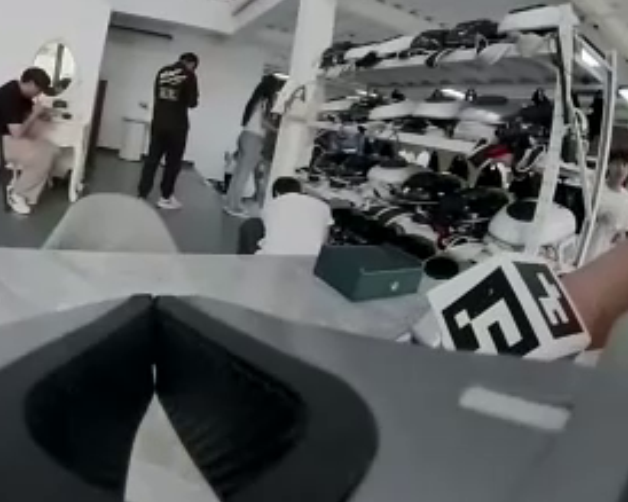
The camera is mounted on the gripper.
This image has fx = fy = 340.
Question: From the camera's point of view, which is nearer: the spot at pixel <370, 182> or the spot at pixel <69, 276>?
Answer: spot at pixel <69, 276>

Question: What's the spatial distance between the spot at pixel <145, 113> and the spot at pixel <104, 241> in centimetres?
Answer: 468.3

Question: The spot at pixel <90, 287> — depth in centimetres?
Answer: 53.8

